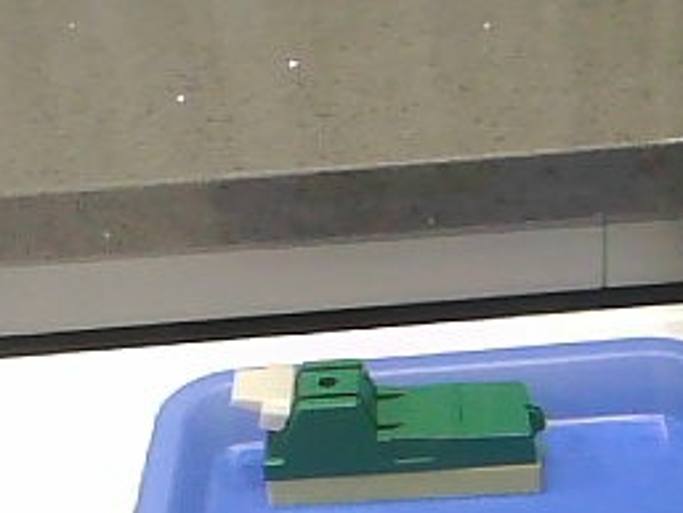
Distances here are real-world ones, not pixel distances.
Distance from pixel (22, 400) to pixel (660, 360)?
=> 30.9cm
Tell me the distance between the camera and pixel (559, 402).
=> 58.3cm
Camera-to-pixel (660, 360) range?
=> 57.6cm
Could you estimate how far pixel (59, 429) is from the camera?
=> 62.5cm
